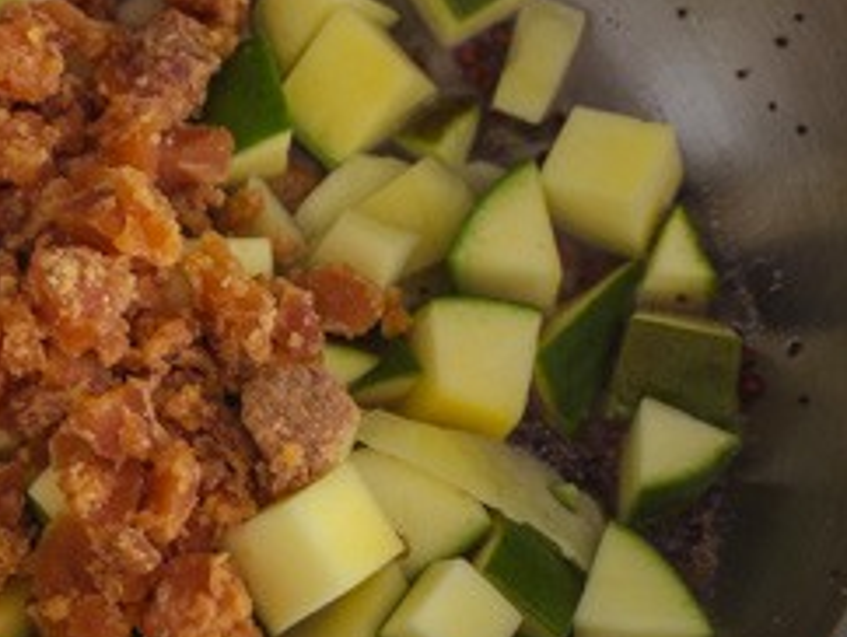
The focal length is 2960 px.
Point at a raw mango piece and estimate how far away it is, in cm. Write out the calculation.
Position in the image: (491, 477)
Edge pixels: (362, 414), (600, 530)
Size in the image = sqrt((600 - 362)^2 + (530 - 414)^2) = 265 px
Physical size ≈ 4.2 cm
Depth = focal length * physical size / size in the image = 2960 * 4.2 / 265 = 46.9 cm
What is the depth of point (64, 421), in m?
0.448
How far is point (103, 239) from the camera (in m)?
0.449
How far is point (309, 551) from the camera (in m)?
0.444
